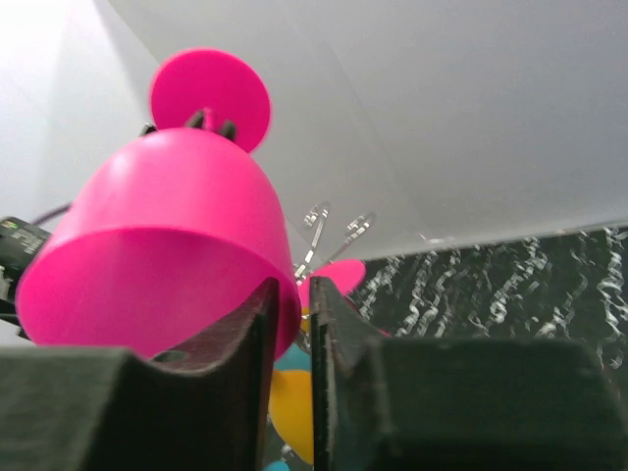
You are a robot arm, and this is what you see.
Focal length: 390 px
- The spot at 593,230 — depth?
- 25.8 in
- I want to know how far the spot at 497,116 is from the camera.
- 25.5 in
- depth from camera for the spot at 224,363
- 2.7 in
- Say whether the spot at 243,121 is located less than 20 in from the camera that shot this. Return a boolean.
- true
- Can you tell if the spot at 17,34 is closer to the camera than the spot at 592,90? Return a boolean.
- false
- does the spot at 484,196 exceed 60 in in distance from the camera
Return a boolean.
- false
